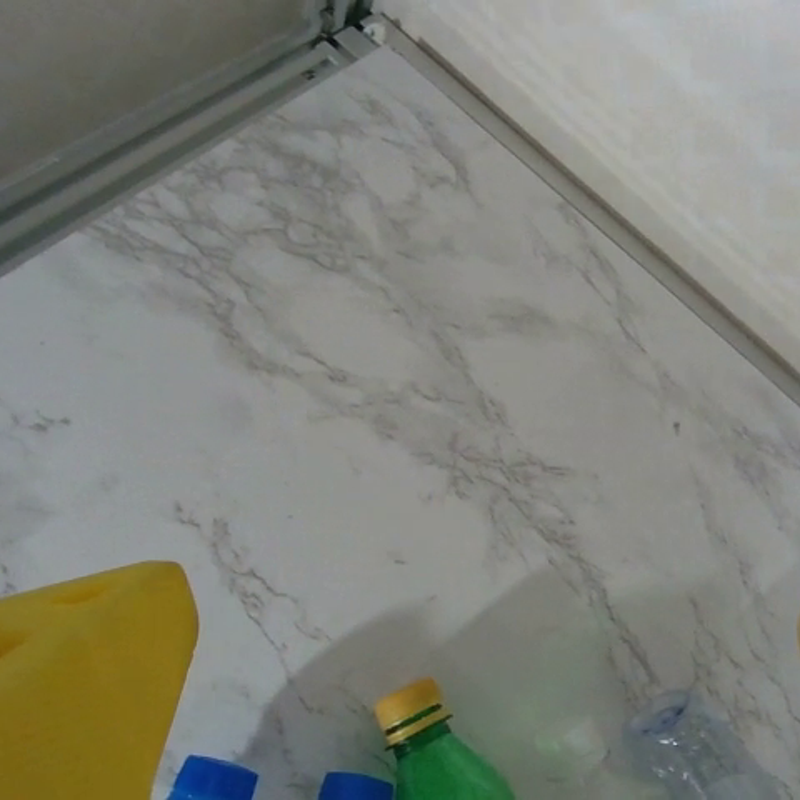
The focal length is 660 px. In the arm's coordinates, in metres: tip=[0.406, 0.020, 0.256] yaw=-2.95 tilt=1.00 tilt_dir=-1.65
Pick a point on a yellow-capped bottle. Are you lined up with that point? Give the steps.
Yellow-capped bottle: pixel (435, 752)
Where the gripper would land, going straight down: (296, 658)
Offset right in the image: about 0.058 m
Offset up in the image: about -0.037 m
Image right, in the arm's axes = (cos(yaw), sin(yaw)) = (cos(-2.95), sin(-2.95)) = (-0.982, -0.190)
Image up, in the arm's axes = (-sin(yaw), cos(yaw)) = (0.190, -0.982)
Move = offset right * image right + offset up * image up = 0.058 * (-0.982, -0.190) + (-0.037) * (0.190, -0.982) = (-0.064, 0.025) m
Goal = tip + move = (0.406, 0.020) + (-0.064, 0.025) = (0.342, 0.045) m
Distance to move = sqrt((-0.064)^2 + 0.025^2) = 0.069 m
Lined up (within 0.02 m)? 0.069 >= 0.02, so no
